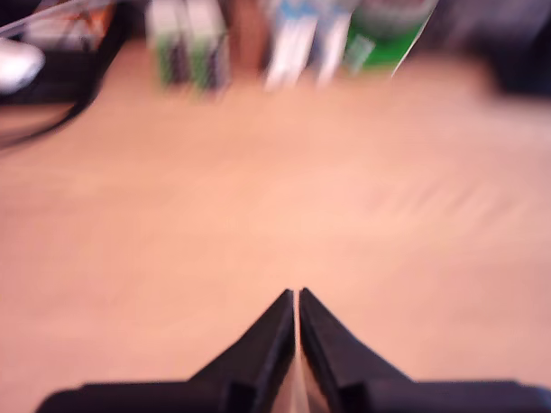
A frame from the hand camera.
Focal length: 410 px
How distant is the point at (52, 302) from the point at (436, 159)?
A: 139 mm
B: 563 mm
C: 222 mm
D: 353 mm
D
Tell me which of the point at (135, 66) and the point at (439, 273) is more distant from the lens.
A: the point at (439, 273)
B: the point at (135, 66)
B
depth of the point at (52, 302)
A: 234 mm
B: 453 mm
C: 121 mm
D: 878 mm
A
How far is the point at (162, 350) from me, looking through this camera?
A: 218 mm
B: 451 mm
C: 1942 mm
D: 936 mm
A
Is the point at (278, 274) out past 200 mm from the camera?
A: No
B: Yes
B
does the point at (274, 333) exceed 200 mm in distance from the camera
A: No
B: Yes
A
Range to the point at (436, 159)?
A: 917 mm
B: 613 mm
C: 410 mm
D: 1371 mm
C
